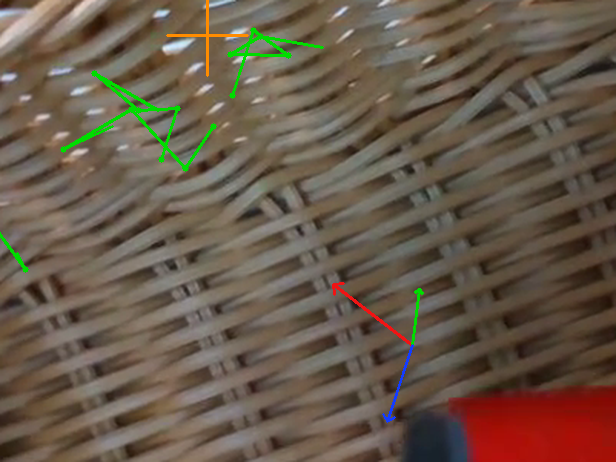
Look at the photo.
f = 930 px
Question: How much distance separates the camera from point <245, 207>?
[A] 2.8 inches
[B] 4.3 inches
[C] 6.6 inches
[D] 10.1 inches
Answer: [C]

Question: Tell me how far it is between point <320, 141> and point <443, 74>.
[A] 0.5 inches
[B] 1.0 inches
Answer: [B]

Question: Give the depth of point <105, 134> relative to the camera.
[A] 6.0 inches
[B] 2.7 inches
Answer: [A]

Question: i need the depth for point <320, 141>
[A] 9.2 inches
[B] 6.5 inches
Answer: [B]

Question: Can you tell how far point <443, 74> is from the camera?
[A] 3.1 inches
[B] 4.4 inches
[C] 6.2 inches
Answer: [C]

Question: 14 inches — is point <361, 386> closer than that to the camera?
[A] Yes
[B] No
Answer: [A]

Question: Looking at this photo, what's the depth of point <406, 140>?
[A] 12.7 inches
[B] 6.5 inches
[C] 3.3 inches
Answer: [B]

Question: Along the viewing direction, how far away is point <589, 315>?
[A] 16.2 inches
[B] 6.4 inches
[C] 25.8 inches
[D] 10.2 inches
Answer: [B]

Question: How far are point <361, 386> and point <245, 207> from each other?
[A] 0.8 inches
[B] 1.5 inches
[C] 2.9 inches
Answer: [B]

